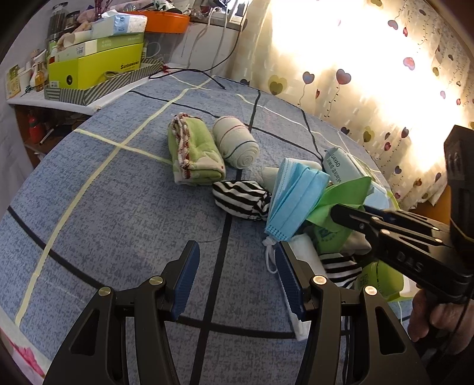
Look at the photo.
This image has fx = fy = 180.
To fit around the green towel near (198,163), the fingers should spread 5.3 centimeters.
Of the green cloth near (331,235) and the white cloth near (236,143), the camera is farther from the white cloth.
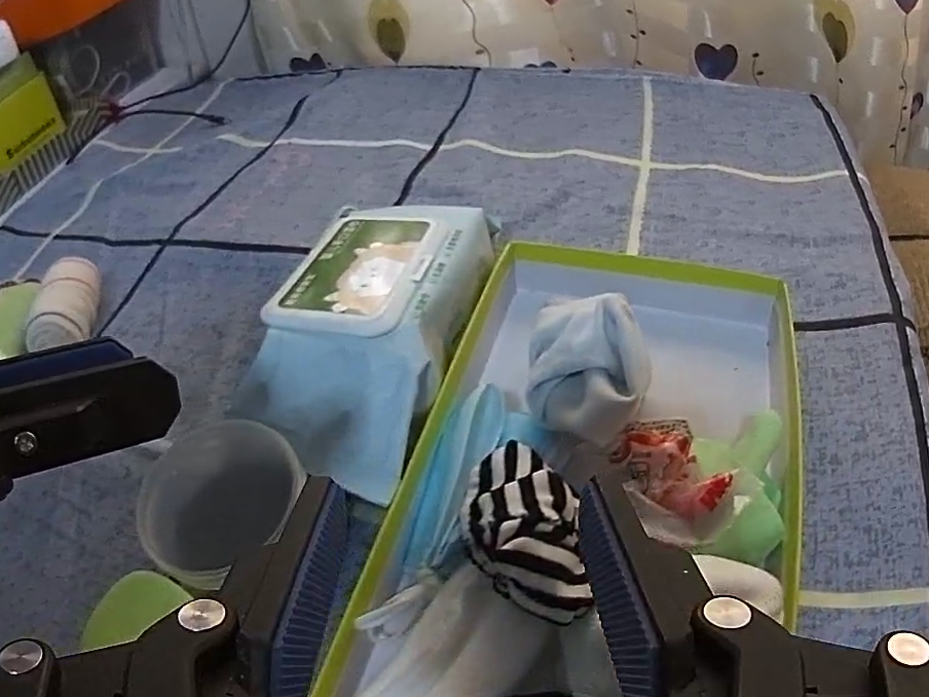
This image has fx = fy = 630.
To fit around the pale blue cloth near (588,356), the fingers should spread 5.2 centimeters.
Of the pale blue cloth near (588,356) and the box near (718,332), the camera is farther from the box.
